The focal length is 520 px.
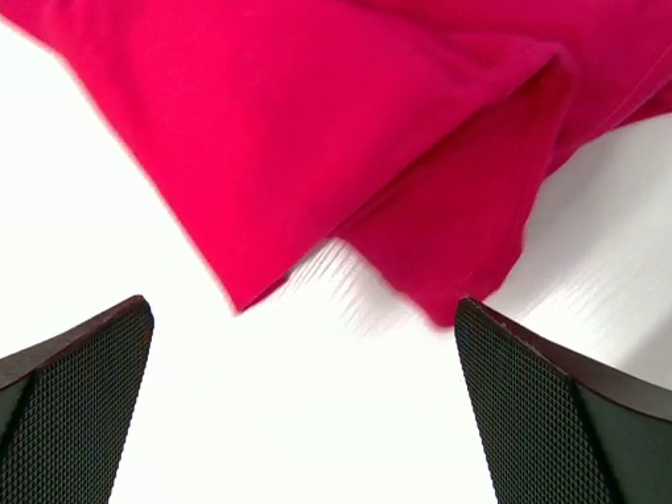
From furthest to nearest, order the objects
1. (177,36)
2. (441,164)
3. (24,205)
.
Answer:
(24,205) → (177,36) → (441,164)

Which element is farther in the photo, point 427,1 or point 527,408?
point 427,1

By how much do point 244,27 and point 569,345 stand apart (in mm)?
195

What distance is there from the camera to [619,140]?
213 mm

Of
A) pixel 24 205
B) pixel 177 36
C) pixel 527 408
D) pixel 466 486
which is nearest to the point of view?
pixel 527 408

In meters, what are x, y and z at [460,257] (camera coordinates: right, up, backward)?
(0.047, -0.002, -0.200)

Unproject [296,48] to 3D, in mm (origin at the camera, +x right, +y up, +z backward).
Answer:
(-16, 84, -211)

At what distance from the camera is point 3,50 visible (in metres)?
0.284

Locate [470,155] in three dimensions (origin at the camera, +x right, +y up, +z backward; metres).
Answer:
(0.049, 0.035, -0.191)

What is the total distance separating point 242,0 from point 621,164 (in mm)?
171

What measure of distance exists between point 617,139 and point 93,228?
26.3 cm

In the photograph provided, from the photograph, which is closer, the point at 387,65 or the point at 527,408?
the point at 527,408

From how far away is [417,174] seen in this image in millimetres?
196

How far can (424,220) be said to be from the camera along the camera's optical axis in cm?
20.2

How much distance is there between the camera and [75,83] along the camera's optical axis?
0.902ft

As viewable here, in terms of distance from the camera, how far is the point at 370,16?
8.12 inches

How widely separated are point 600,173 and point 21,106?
302mm

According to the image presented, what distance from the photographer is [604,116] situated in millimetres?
197

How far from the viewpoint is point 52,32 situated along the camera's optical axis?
24.6 cm

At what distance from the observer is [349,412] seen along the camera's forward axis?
10.23 inches

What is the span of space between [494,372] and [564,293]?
11.9 cm

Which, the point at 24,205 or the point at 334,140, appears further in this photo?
the point at 24,205

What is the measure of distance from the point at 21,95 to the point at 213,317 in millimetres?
170
